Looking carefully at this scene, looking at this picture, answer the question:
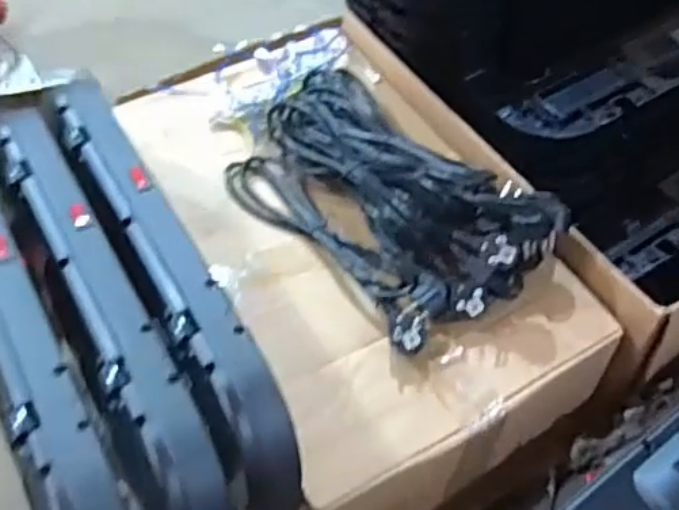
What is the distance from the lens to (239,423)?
0.54 metres

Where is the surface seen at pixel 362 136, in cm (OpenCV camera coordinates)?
(2.4, -12.5, 81.3)

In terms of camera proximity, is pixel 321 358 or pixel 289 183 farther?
pixel 289 183

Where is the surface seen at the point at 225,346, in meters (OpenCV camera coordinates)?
(-0.083, 0.067, 0.570)

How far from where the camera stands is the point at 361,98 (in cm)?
85.5

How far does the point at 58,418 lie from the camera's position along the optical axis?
545mm

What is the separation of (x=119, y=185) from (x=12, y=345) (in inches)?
6.46

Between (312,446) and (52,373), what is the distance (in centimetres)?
22.0

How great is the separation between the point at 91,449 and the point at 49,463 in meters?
0.03

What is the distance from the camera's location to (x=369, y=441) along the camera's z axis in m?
0.66

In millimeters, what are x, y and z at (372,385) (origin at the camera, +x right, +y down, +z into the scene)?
(29, 118, 696)

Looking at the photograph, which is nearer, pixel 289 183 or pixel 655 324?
pixel 655 324

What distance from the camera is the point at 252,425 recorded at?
21.35 inches

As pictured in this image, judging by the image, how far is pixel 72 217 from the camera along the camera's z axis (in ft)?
2.15

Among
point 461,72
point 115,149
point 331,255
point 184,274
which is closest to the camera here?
point 184,274

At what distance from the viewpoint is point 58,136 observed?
2.361 ft

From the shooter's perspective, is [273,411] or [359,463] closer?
[273,411]

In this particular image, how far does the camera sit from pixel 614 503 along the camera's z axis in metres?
0.64

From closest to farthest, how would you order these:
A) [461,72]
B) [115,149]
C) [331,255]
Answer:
[115,149] → [331,255] → [461,72]

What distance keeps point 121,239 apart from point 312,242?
22.1cm

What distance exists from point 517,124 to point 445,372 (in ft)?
1.04

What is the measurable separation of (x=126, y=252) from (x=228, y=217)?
6.94 inches

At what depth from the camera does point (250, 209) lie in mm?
818
